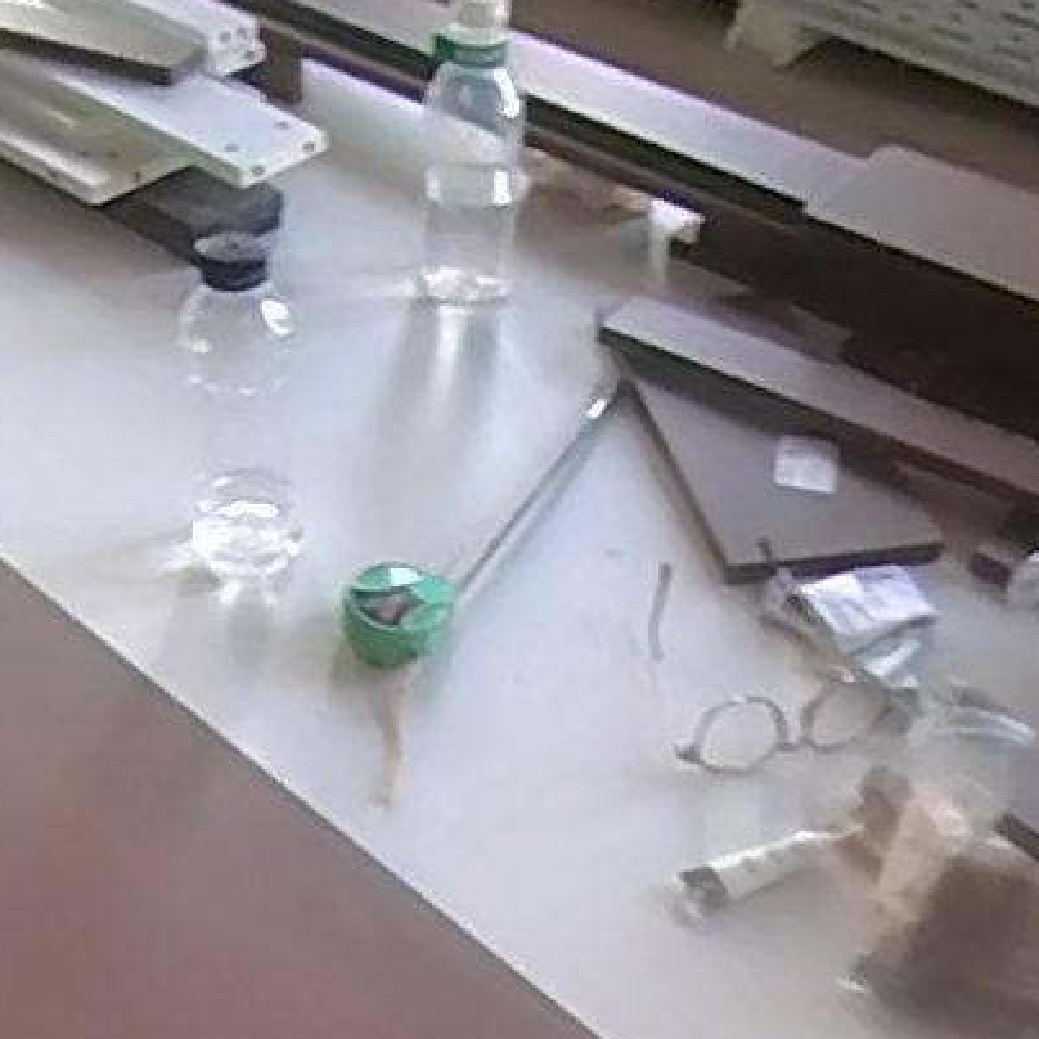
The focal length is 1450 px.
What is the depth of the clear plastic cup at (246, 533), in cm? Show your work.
Edge pixels: (246, 467), (246, 585)
True size ≈ 7.6 cm
Apparent size = 585 - 467 = 118 px
Depth = focal length × true size / apparent size = 1450 × 7.6 / 118 = 93.4 cm
